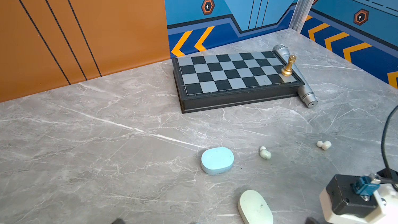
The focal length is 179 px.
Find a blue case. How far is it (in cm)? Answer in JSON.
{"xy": [217, 160], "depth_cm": 31.5}
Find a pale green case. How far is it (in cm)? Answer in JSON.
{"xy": [255, 211], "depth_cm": 26.7}
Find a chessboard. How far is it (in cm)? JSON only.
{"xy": [231, 78], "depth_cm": 44.8}
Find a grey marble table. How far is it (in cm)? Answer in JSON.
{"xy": [76, 149], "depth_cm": 33.1}
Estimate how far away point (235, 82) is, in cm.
43.5
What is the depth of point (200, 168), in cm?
33.1
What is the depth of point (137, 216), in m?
0.273
